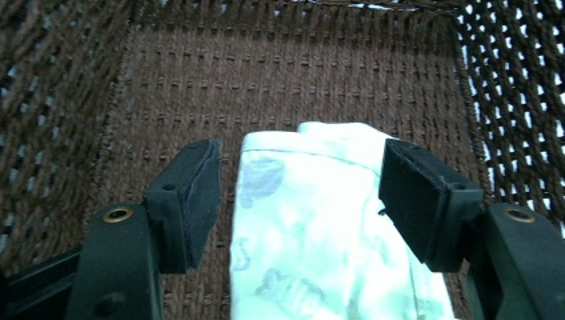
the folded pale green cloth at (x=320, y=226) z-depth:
15.7 cm
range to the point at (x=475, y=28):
21.4 cm
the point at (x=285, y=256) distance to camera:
15.2 cm
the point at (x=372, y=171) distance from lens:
16.8 cm
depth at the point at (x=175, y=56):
20.4 cm
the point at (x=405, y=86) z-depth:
21.5 cm
